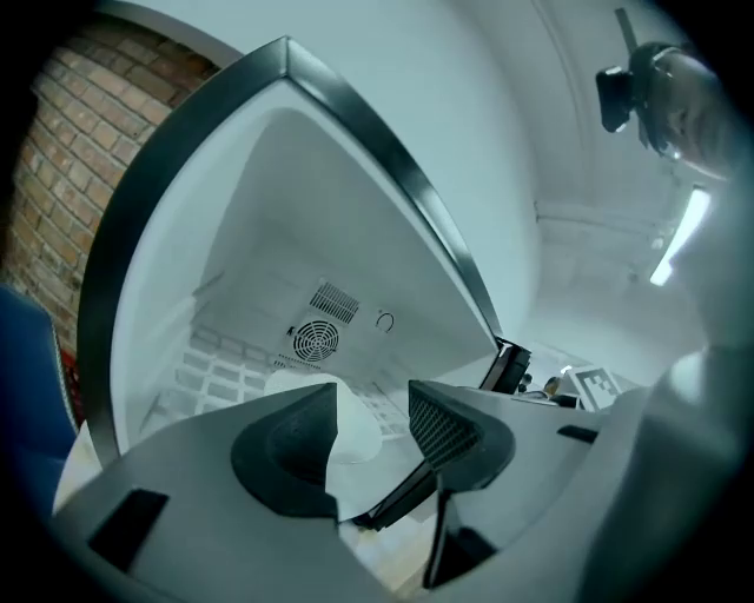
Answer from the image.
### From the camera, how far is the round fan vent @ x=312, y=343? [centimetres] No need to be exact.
About 29 centimetres.

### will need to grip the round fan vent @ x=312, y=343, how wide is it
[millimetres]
About 80 millimetres.

